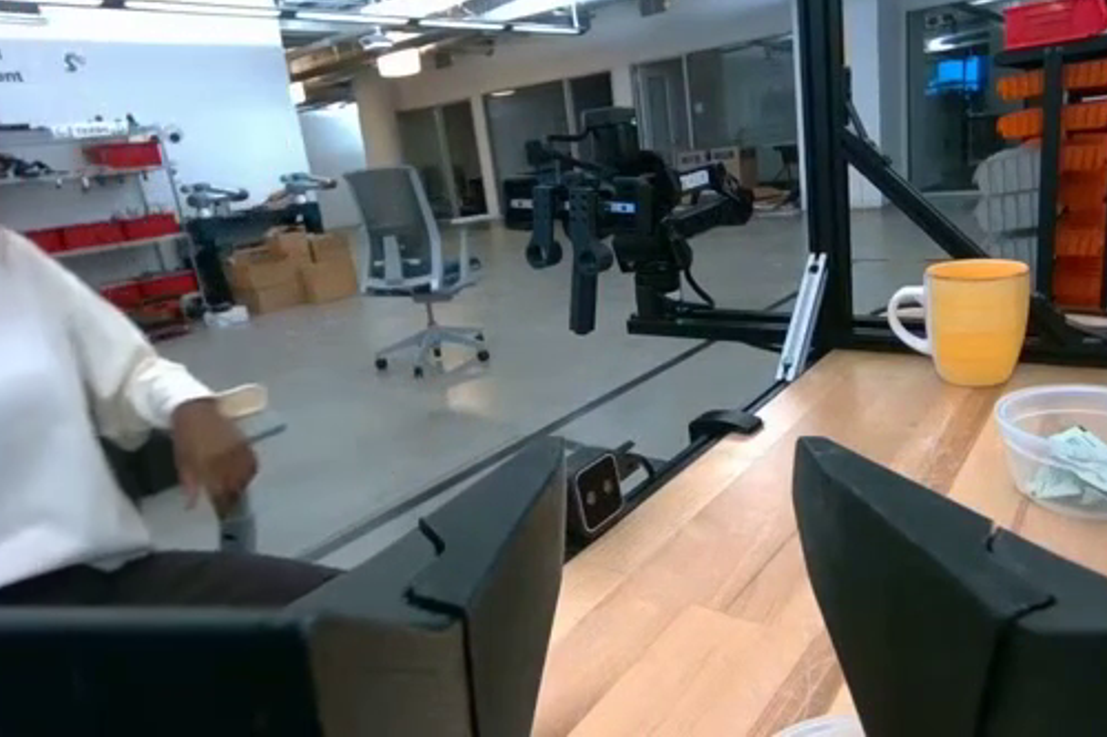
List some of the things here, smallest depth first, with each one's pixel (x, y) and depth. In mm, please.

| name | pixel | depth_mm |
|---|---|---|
| yellow mug | [977, 310] | 613 |
| gray office chair | [406, 244] | 3418 |
| red storage bin | [83, 235] | 4602 |
| red storage bin | [151, 226] | 4782 |
| red storage bin | [147, 153] | 4787 |
| red storage bin | [176, 284] | 4879 |
| cardboard box | [257, 268] | 5026 |
| cardboard box | [293, 244] | 5080 |
| cardboard box | [280, 297] | 5127 |
| cardboard box | [324, 248] | 5157 |
| cardboard box | [333, 279] | 5196 |

